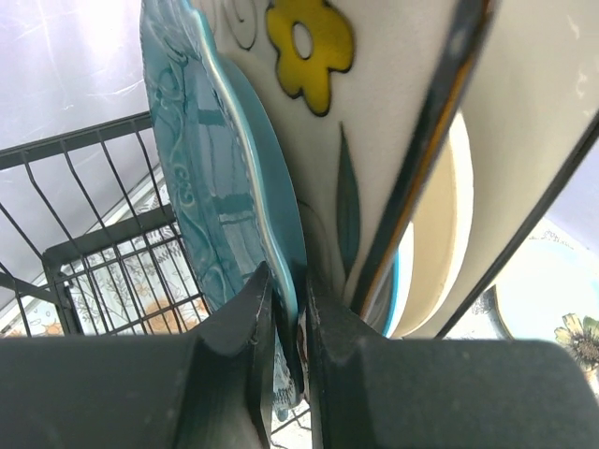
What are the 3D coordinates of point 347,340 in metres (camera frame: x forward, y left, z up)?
(0.073, -0.011, -0.023)

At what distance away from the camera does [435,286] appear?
149 mm

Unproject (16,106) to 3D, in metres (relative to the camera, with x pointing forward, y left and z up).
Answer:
(0.291, 0.222, 0.098)

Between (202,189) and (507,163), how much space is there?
132 millimetres

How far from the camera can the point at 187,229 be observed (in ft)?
0.654

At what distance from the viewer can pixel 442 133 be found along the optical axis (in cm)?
7.5

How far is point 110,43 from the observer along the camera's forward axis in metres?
0.329

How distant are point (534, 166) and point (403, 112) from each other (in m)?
0.075

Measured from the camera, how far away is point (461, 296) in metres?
0.172

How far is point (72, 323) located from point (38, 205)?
0.130 m

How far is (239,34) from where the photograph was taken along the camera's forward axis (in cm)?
12.5

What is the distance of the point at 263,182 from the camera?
0.115 meters

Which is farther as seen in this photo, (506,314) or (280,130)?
(506,314)

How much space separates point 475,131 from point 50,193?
1.348 ft

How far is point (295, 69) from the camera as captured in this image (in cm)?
10.5

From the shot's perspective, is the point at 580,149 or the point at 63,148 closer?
the point at 580,149

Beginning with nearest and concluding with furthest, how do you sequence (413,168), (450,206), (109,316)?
(413,168) < (450,206) < (109,316)

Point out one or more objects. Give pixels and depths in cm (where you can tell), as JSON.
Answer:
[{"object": "yellow flower", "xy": [329, 47]}, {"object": "teal plate", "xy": [214, 158], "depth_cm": 16.5}]
